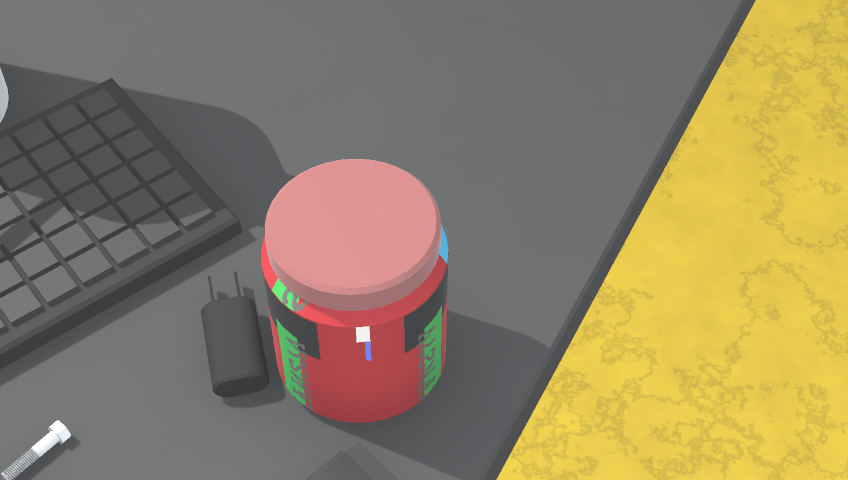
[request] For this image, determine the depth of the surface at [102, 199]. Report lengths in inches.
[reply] 26.0 in.
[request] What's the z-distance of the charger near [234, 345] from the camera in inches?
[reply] 23.8 in.
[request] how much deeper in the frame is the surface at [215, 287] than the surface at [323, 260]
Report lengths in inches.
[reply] 4.6 in.
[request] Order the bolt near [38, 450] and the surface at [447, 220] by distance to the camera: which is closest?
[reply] The bolt near [38, 450].
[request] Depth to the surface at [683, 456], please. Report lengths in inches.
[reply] 58.2 in.
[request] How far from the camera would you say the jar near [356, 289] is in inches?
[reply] 20.5 in.
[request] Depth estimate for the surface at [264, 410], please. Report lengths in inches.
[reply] 23.7 in.
